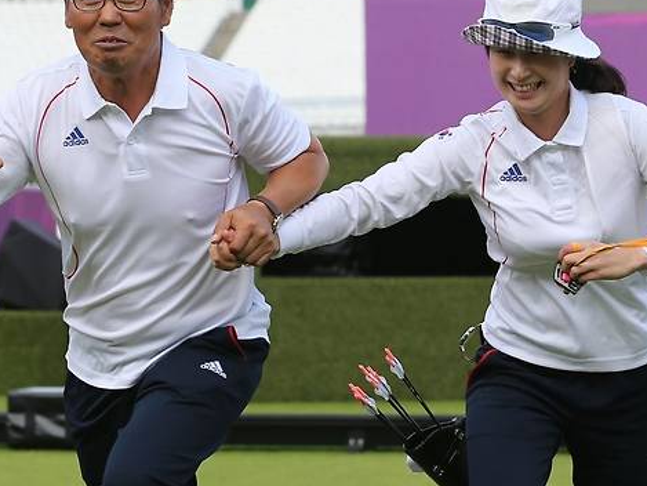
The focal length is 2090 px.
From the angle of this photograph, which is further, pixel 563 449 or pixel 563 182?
pixel 563 449

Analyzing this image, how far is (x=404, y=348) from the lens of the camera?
41.2 feet

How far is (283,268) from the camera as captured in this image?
43.7 feet

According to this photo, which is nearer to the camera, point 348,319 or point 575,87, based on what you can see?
point 575,87

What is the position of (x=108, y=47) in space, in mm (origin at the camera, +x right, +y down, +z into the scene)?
(-499, -453, 4846)

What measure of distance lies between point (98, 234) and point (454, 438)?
102cm

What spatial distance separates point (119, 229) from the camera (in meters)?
4.90

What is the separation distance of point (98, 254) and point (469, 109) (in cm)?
1103

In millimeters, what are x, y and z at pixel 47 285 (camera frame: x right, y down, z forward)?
(-1803, 275, 13669)

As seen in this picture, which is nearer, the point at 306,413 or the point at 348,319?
the point at 306,413

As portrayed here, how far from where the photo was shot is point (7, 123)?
197 inches

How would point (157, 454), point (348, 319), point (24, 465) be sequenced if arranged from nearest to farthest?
point (157, 454) → point (24, 465) → point (348, 319)

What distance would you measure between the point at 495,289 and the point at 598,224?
1.11 ft

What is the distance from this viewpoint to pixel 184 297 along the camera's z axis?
4910mm

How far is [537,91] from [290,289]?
7.89 metres

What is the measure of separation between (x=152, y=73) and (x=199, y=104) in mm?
137

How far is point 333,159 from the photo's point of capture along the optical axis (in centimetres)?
1275

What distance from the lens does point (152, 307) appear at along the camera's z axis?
16.1 ft

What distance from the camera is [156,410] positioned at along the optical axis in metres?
4.77

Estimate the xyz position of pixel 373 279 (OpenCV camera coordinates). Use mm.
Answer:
(301, 222, 12663)

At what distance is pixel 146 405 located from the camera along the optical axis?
15.8ft

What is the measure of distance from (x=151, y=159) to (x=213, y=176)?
6.1 inches

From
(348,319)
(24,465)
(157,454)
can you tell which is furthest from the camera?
(348,319)
